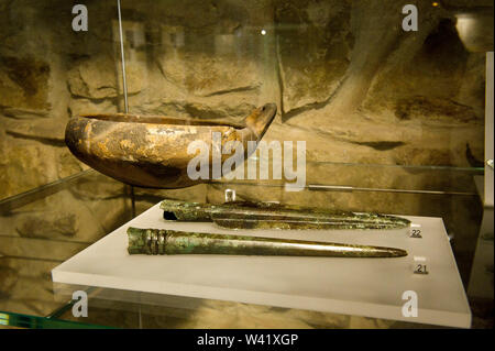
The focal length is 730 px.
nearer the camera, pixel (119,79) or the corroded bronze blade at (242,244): the corroded bronze blade at (242,244)
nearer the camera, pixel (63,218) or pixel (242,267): pixel (242,267)
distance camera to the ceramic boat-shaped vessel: 31.0 inches
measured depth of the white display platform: 29.7 inches
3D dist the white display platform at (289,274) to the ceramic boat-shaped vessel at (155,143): 7.9 inches
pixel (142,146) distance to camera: 31.1 inches
